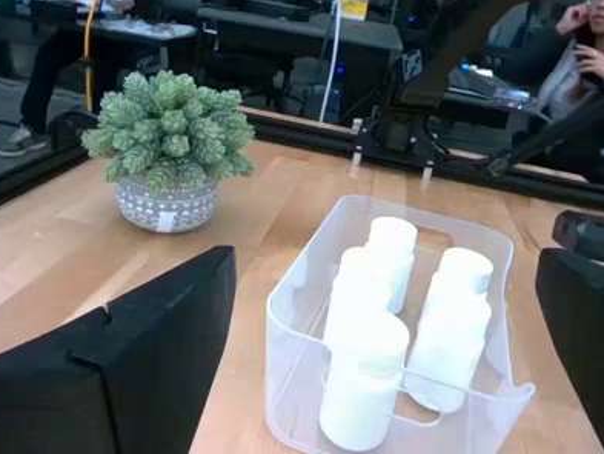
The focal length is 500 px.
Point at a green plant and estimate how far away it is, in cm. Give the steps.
Location: (172, 133)
Edges: (88, 132), (252, 132)
Span in the image = 252 − 88 = 164 px
True span ≈ 14.3 cm
Distance = focal length × true span ÷ span in the image = 500 × 14.3 ÷ 164 = 43.6 cm
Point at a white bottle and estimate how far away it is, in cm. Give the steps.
Location: (371, 353)
Edges: (327, 372), (396, 387)
Span in the image = √((396 − 327)² + (387 − 372)²) = 71 px
True span ≈ 3.5 cm
Distance = focal length × true span ÷ span in the image = 500 × 3.5 ÷ 71 = 24.6 cm
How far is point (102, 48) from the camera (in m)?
2.076
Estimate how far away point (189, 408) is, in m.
0.086
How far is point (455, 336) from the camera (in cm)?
29.8
